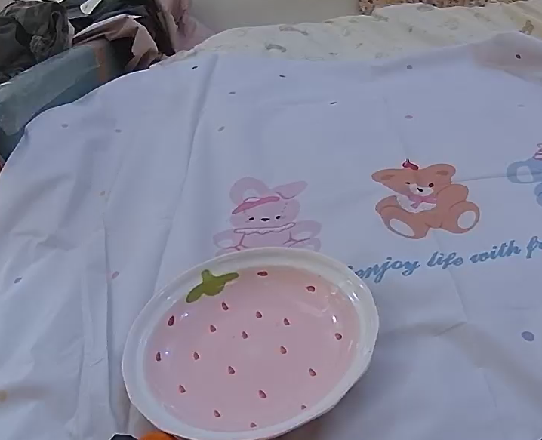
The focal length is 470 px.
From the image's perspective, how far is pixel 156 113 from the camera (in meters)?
0.750

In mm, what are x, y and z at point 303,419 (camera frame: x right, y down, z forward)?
(17, 119, 260)

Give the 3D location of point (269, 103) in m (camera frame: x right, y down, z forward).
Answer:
(-0.007, -0.189, 0.737)

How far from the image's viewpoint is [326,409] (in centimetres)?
26.2

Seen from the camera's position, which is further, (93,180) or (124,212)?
(93,180)

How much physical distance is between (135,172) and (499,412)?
52.8 cm

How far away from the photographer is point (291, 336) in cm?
35.7

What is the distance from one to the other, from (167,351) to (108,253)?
169mm

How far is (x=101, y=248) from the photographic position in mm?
493

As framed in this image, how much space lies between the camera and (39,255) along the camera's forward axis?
0.503 m

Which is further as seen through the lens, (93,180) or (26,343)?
(93,180)

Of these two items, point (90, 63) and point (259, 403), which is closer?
point (259, 403)

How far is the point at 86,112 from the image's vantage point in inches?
27.79

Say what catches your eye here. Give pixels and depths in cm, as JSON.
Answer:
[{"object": "pink strawberry-pattern plate", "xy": [358, 303], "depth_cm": 34.5}]

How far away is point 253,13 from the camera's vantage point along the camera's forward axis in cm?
156.9

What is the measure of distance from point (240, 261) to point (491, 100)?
471 mm

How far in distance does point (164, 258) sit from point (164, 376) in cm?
14.8

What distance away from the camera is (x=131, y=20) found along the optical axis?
0.971m
